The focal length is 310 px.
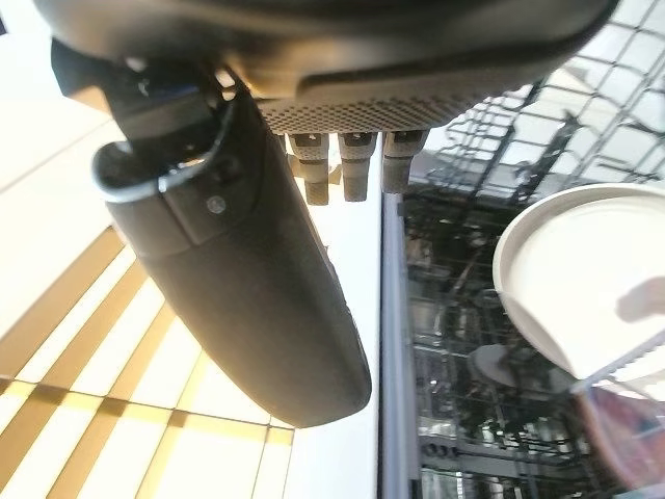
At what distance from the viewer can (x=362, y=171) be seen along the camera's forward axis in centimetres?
15.0

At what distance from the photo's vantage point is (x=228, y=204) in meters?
0.053

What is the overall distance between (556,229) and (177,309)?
392 mm

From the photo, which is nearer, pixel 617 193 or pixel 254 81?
pixel 254 81

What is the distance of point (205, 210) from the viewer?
5.2 cm

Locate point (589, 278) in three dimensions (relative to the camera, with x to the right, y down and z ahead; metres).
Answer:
(0.260, 0.018, 0.319)

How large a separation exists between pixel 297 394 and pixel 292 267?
0.037 meters

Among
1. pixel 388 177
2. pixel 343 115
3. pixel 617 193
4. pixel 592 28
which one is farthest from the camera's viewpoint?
pixel 617 193

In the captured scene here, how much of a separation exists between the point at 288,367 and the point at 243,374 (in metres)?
0.010

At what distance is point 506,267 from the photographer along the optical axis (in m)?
0.360

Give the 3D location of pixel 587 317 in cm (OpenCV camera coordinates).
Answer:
(25.6, 5.7, 31.7)

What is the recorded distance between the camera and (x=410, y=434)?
0.801 feet

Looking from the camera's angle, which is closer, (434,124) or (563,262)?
(434,124)

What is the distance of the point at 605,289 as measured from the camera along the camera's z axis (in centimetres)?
31.0

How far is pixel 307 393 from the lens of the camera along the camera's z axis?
80 millimetres

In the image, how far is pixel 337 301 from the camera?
0.075m

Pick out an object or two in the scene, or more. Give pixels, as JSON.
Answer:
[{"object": "racked plate", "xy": [582, 269]}]

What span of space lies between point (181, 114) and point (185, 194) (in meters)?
0.012
